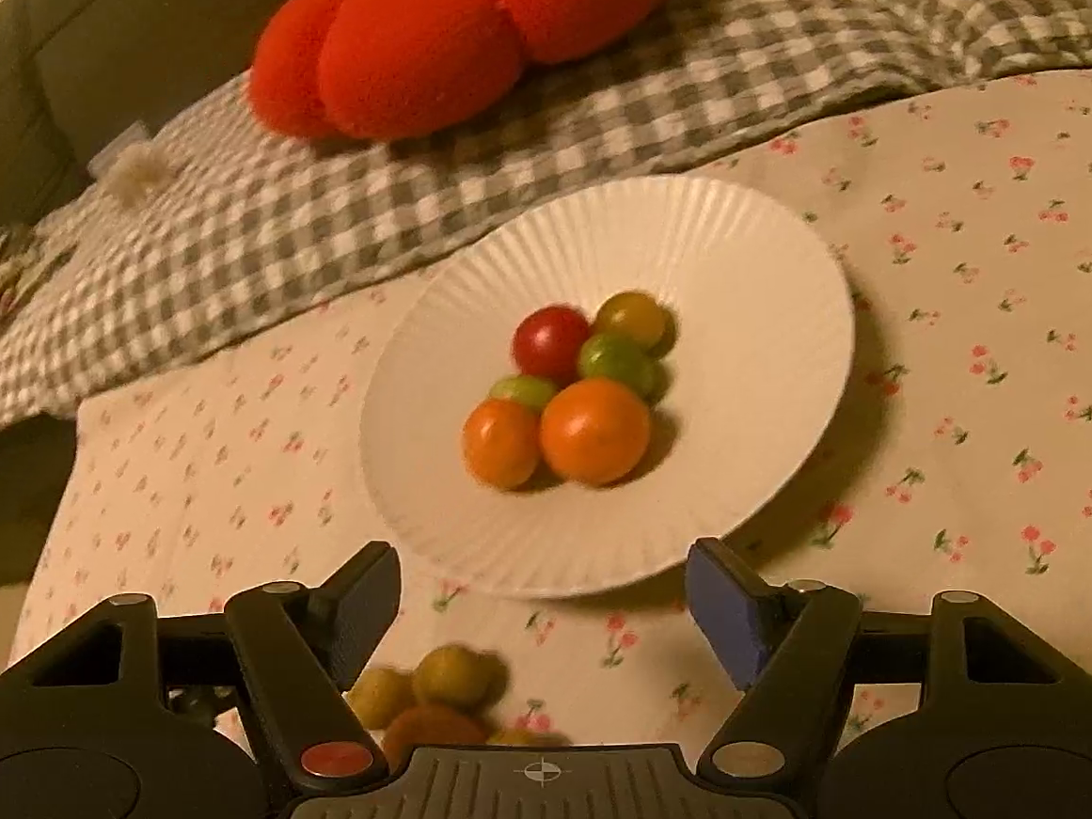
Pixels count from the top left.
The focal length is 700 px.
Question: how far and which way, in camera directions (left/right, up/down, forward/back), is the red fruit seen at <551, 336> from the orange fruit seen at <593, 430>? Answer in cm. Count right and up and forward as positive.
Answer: -1.5, 3.7, 4.8

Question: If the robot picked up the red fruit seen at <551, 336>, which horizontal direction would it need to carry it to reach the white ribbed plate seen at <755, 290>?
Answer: right

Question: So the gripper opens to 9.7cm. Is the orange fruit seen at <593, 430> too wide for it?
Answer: no

